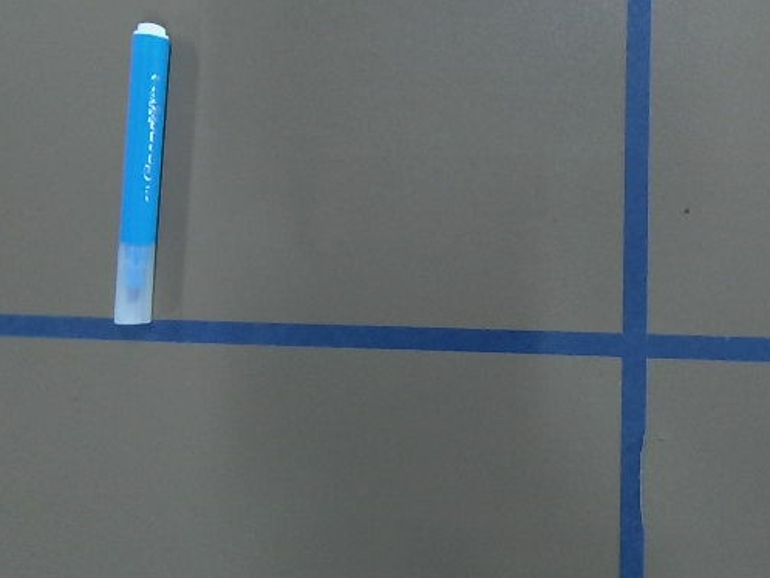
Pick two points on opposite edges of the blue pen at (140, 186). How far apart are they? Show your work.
Physical size: about 13.3 cm
Edge pixels: (131, 323), (152, 24)
Size in pixels = sqrt((152 - 131)^2 + (323 - 24)^2) = 300 px
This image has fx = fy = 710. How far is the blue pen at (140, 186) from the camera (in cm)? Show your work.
Distance = focal length * physical size / size in pixels = 710 * 13.3 / 300 = 31.5 cm
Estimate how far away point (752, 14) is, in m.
0.30
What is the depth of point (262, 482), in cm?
31.4
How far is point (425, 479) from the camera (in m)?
0.31
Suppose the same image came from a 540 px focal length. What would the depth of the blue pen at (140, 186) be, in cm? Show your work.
Distance = focal length * physical size / size in pixels = 540 * 13.3 / 300 = 23.9 cm
